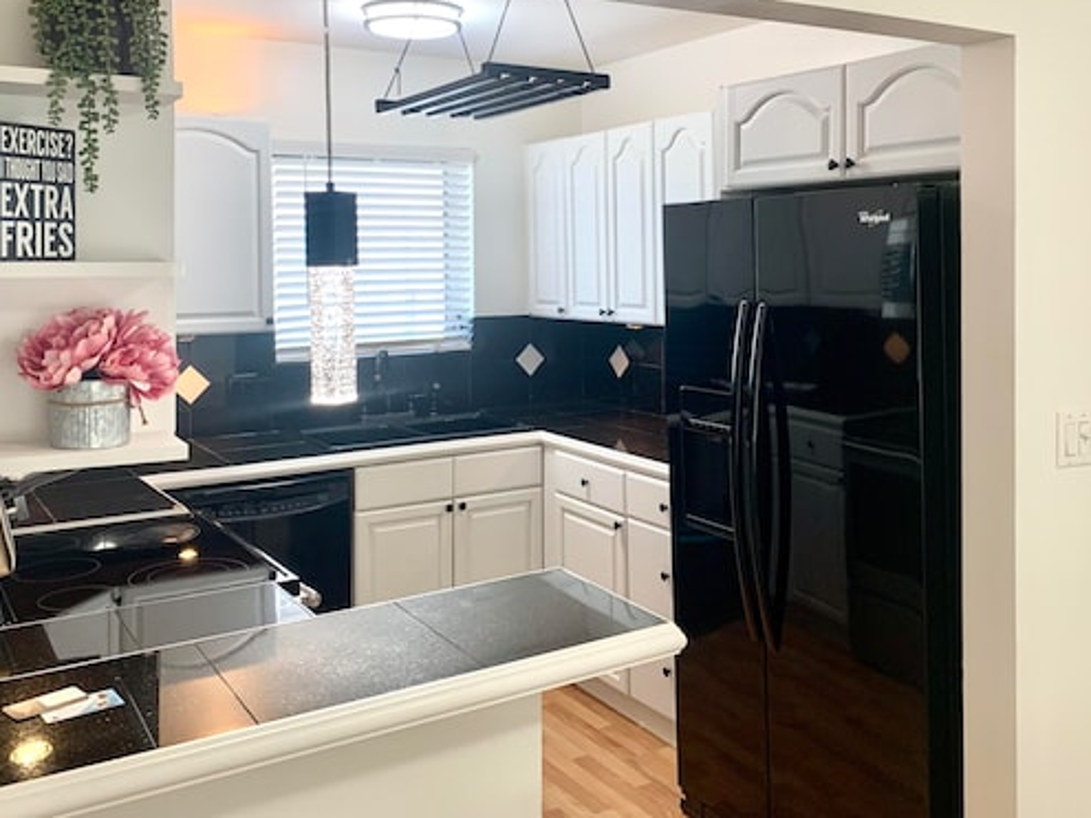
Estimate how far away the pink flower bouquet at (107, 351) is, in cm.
177.5
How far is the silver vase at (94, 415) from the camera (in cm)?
174.4
